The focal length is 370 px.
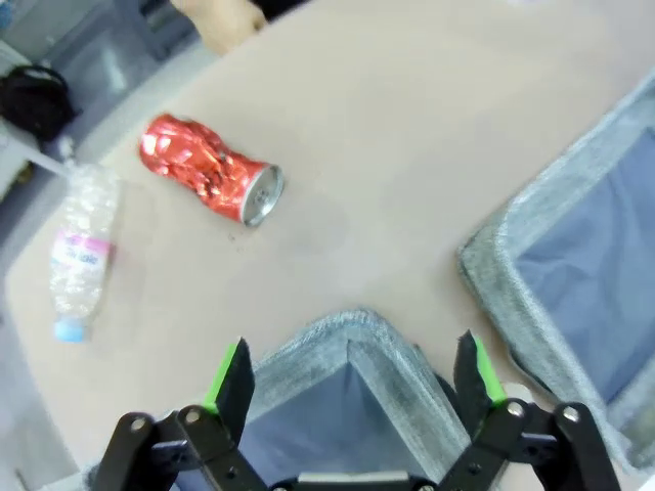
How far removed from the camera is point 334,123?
0.299 metres

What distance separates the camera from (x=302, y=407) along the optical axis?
0.267m

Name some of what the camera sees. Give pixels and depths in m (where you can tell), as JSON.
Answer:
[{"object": "crushed red can", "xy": [210, 169], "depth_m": 0.263}, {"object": "clear plastic bottle", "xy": [82, 251]}]

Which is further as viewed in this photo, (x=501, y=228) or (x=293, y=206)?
(x=293, y=206)

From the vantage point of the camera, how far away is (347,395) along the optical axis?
0.864 ft

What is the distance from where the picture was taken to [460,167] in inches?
10.92

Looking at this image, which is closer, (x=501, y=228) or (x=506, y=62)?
(x=501, y=228)

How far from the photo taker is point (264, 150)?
306mm

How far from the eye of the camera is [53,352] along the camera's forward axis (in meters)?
0.320

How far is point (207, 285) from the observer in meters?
0.298

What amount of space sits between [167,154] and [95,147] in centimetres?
155.4

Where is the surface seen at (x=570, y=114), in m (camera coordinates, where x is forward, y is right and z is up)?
(0.267, 0.214, 0.123)

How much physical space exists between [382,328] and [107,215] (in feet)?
0.891

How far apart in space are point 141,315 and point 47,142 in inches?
73.77

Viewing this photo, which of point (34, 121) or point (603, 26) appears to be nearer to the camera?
point (603, 26)

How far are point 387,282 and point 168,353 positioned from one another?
19.7 centimetres

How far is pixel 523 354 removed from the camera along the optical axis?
20.5cm

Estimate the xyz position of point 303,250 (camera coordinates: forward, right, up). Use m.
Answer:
(0.289, -0.021, 0.001)
